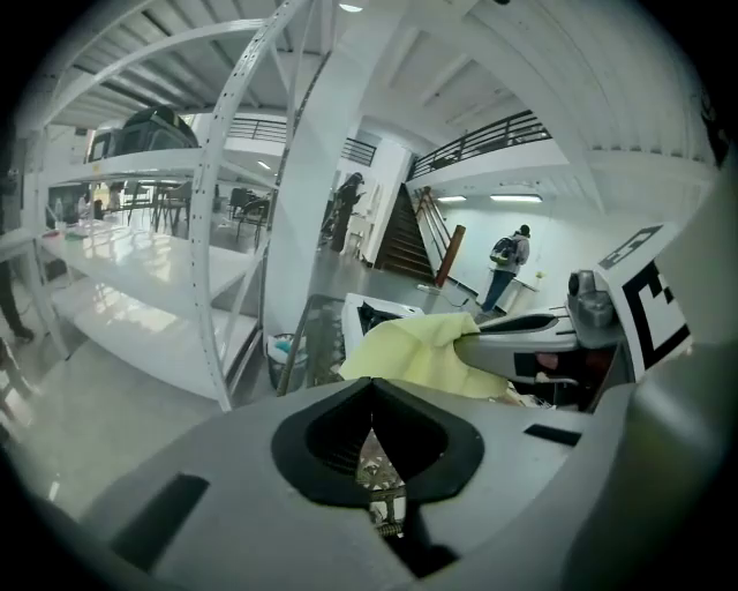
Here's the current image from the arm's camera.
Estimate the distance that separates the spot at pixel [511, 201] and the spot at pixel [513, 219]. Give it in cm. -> 46.6
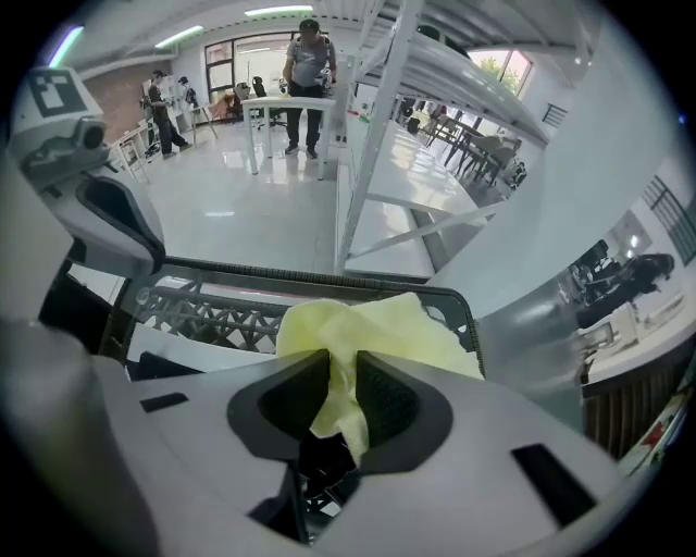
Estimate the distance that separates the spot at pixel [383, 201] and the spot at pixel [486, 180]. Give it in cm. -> 337.4
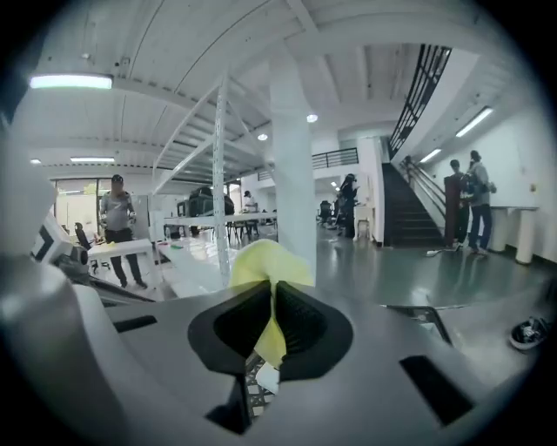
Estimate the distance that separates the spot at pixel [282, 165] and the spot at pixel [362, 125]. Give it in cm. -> 622.5
